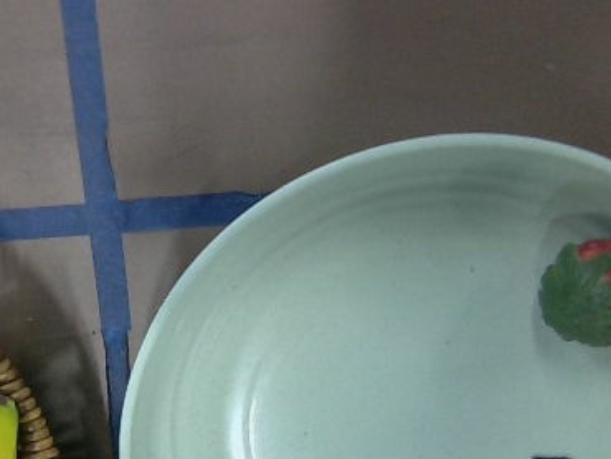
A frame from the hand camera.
So is pixel 596,23 further from the camera than 16 cm, would you say? Reply YES or NO. Answer: YES.
Please tell me the depth of pixel 398,273 as seen from the camera. [centimeters] A rough figure will do. Answer: The estimated depth of pixel 398,273 from the camera is 24 cm.
In the actual world, pixel 281,147 is how far from pixel 596,23? [centimeters] A rough figure will do. Answer: The distance from pixel 281,147 to pixel 596,23 is 9 cm.
Estimate the camera's range to pixel 202,30. [centimeters] A rough figure will do. Answer: The range from the camera to pixel 202,30 is 22 cm.
